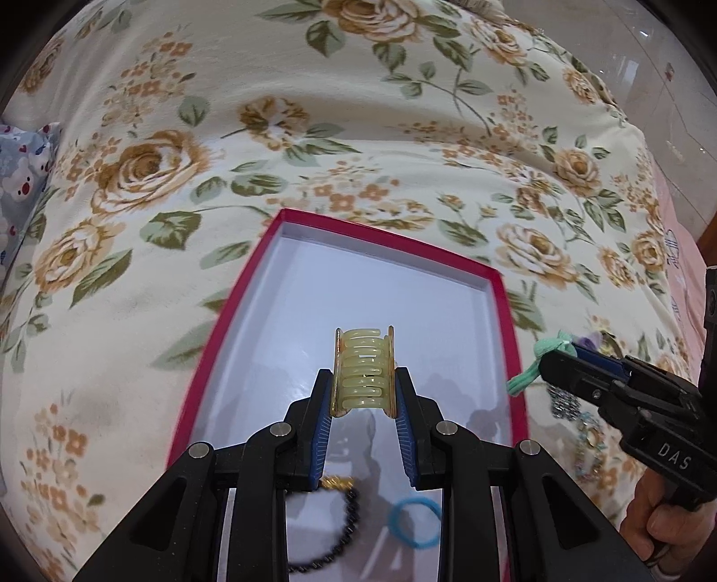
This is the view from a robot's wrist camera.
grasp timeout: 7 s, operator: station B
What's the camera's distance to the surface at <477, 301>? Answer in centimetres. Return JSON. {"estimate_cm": 25.3}
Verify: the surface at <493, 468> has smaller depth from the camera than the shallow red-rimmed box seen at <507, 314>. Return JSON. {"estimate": true}
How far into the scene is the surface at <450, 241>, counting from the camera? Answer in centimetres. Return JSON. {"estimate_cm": 29.3}
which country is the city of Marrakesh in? Morocco
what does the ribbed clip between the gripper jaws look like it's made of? Translucent plastic
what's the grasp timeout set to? The grasp timeout is set to 7 s.
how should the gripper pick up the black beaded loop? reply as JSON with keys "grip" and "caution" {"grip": "pinch a few beads gently and lift slowly", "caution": "don't pull hard, the string could snap"}
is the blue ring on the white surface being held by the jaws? No, it's lying loose
